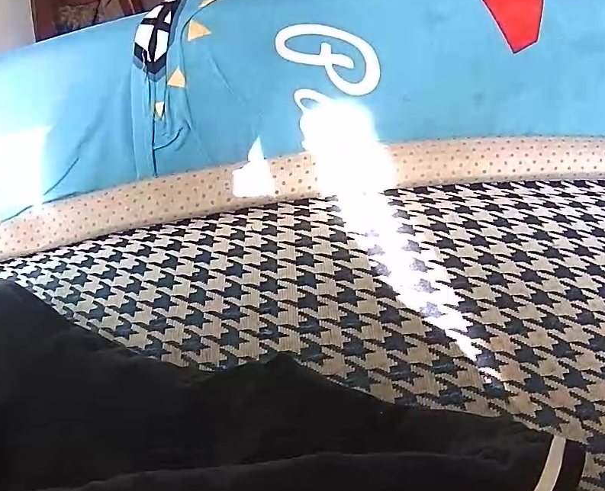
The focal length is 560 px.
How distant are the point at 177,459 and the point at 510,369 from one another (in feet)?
0.60

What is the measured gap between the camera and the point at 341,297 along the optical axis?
35.7cm

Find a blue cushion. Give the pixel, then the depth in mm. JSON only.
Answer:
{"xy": [454, 79], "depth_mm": 456}

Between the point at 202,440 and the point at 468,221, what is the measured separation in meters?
0.26

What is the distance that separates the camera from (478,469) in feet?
0.62

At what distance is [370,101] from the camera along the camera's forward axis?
46.1 centimetres

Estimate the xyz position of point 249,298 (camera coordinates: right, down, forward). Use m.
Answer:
(-0.034, 0.034, 0.366)

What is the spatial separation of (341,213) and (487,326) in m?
0.16

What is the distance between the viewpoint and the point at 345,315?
343 mm

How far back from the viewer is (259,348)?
0.33m

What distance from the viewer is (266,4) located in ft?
1.48

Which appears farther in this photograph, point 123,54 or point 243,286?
point 123,54

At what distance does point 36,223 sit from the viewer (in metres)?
0.47

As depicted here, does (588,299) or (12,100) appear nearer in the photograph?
(588,299)

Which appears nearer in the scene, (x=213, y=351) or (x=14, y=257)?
(x=213, y=351)

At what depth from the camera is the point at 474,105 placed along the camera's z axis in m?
0.46

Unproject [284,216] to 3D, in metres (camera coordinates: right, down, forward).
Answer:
(-0.014, -0.023, 0.446)

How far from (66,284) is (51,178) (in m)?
0.11
